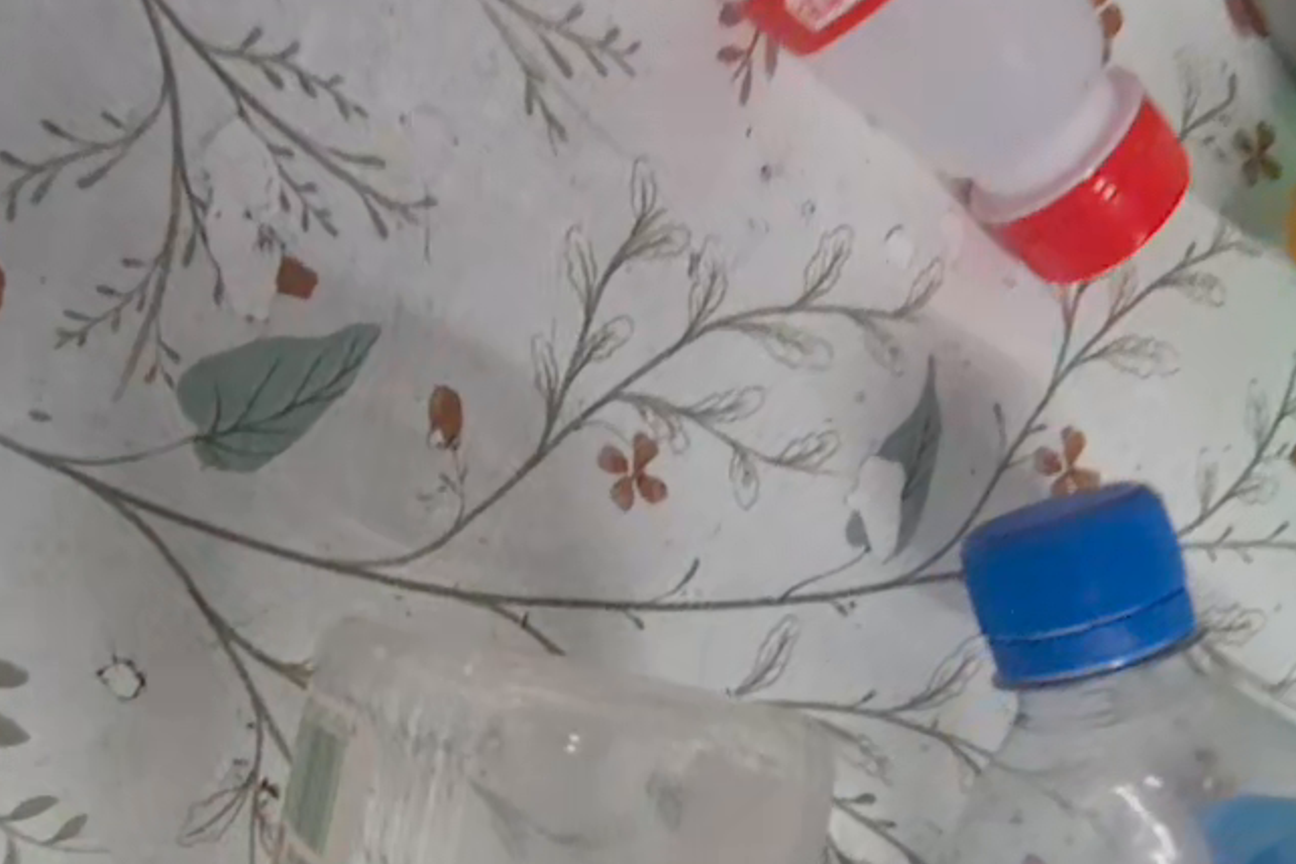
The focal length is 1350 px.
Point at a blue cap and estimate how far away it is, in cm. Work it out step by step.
Position in the image: (1076, 584)
Opposite edges: (1056, 497), (1100, 673)
Size in the image = sqrt((1100 - 1056)^2 + (673 - 497)^2) = 181 px
Physical size: about 2.5 cm
Distance from the camera = focal length * physical size / size in the image = 1350 * 2.5 / 181 = 18.6 cm
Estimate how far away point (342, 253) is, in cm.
20.5
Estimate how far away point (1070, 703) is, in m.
0.200
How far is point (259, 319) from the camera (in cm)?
20.1
